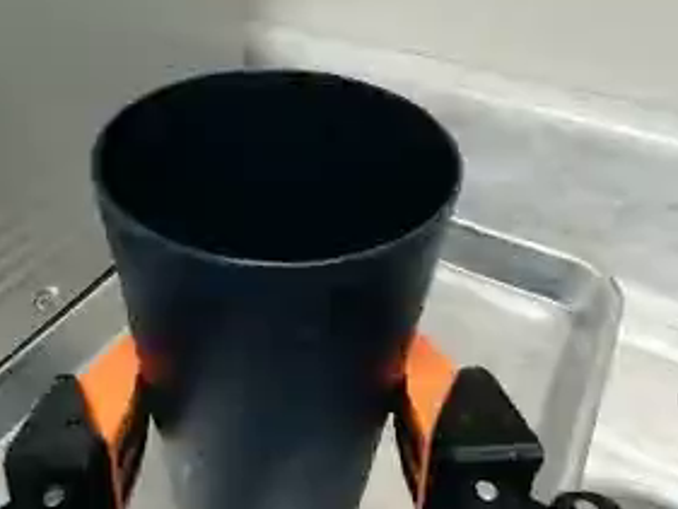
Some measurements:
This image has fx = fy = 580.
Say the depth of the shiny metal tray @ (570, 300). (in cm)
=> Its depth is about 33.2 cm.
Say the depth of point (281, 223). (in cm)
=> Its depth is about 15.3 cm.
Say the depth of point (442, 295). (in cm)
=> Its depth is about 34.5 cm.
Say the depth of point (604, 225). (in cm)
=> Its depth is about 34.6 cm.
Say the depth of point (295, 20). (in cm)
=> Its depth is about 37.9 cm.
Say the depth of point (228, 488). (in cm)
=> Its depth is about 13.7 cm.
